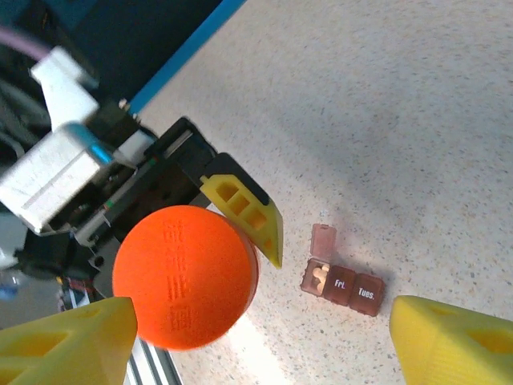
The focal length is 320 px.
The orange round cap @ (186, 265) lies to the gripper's left.
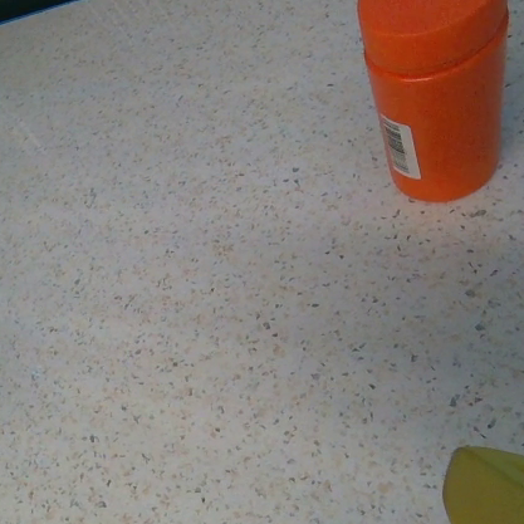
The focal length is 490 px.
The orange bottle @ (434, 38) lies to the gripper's right.
